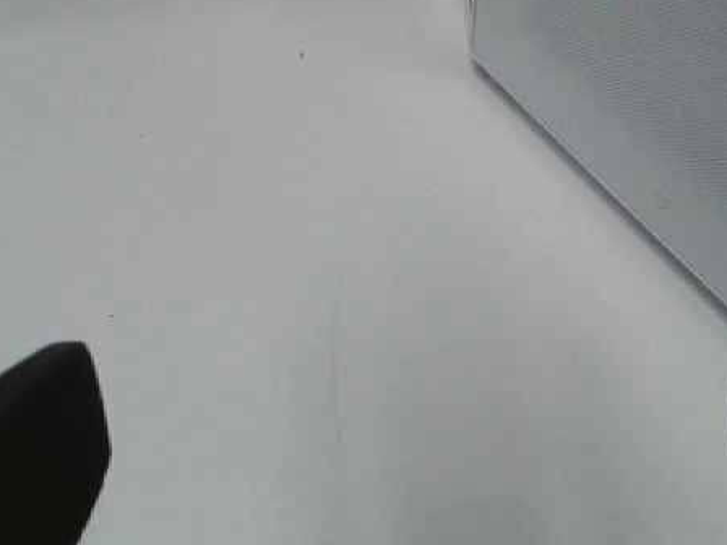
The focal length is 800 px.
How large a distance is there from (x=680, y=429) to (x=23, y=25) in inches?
19.71

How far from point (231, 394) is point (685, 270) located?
0.246m

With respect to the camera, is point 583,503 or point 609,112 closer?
point 583,503

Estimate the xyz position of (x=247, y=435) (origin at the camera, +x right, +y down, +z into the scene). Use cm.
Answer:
(-5.4, 7.6, 38.4)

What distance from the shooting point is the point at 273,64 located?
541 mm

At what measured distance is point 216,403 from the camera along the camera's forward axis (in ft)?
1.294

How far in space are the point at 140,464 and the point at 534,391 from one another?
18.7cm

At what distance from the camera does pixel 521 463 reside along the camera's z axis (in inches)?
14.47

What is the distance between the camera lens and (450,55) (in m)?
0.539

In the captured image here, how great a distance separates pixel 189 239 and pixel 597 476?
0.250m

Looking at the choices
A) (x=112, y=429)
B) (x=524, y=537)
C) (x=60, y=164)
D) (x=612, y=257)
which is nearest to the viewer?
(x=524, y=537)

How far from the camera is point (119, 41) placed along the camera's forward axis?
22.12 inches

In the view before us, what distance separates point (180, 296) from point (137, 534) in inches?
4.86

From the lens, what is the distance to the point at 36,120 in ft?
1.699

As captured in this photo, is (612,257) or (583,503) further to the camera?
(612,257)

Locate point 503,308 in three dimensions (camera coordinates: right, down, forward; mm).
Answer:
(74, 19, 417)

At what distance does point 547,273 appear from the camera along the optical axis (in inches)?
16.88

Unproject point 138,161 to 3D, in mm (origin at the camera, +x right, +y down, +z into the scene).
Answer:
(-135, -67, 493)

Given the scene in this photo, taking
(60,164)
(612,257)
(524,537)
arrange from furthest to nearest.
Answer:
(60,164)
(612,257)
(524,537)

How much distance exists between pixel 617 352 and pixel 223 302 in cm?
20.5

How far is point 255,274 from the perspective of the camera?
43.8 cm

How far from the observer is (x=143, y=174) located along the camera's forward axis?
48.6cm

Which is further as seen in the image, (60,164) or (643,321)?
(60,164)
